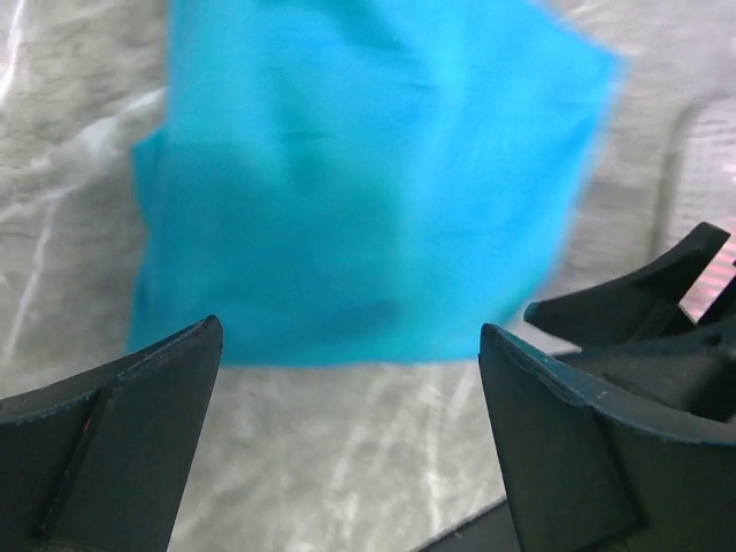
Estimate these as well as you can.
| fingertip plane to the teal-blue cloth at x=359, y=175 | 9.2 centimeters. |
